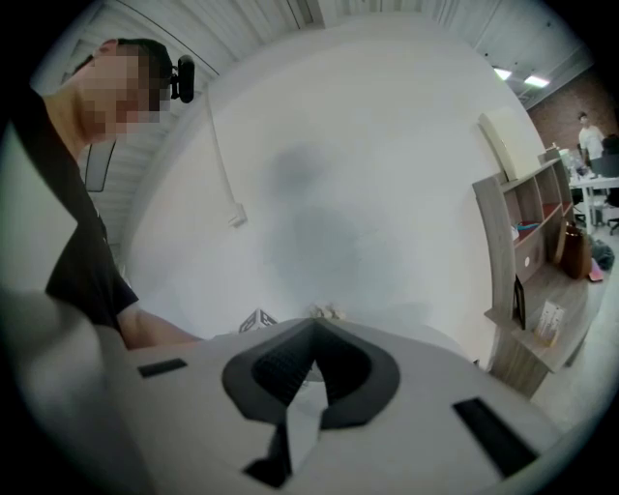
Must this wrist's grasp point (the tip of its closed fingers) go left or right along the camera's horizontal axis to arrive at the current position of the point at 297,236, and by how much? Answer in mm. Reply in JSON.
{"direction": "left", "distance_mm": 56}

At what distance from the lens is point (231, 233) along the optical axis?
0.688 meters

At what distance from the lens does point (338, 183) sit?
54.2 centimetres

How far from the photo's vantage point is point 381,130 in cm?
47.3

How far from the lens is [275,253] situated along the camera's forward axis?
0.638 m

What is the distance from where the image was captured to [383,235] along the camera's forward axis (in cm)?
52.4

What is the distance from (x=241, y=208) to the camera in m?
0.648

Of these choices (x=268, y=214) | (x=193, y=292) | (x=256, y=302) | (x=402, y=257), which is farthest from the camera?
(x=193, y=292)

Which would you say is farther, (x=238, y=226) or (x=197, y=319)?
(x=197, y=319)

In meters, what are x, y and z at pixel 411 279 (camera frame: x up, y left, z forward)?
(-0.138, -0.397, 0.512)

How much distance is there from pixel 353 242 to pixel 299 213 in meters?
0.248

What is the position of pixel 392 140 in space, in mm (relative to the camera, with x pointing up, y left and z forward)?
(423, -321, 470)

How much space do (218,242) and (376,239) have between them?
0.784 metres

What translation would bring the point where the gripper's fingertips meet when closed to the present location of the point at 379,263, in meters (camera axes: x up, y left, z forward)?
(-0.017, -0.269, 0.431)

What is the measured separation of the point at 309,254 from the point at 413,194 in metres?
0.477

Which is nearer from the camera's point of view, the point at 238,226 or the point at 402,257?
the point at 402,257

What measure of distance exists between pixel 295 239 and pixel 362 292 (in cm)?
35.3

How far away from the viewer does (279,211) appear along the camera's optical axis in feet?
2.012

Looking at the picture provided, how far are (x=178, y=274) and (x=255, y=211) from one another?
87.3cm

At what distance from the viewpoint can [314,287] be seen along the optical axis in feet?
1.998

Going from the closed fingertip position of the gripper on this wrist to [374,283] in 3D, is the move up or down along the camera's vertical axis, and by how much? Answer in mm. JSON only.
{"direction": "down", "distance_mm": 100}

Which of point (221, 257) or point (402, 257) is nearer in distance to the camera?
point (402, 257)

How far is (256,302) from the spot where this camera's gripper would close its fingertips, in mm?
691

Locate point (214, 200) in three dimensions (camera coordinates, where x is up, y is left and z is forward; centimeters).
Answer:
(24.8, 54.1, 69.9)

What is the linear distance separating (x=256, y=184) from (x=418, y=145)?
722mm

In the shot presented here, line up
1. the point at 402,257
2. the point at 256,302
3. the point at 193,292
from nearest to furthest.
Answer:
the point at 402,257 → the point at 256,302 → the point at 193,292

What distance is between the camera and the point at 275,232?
2.059 ft
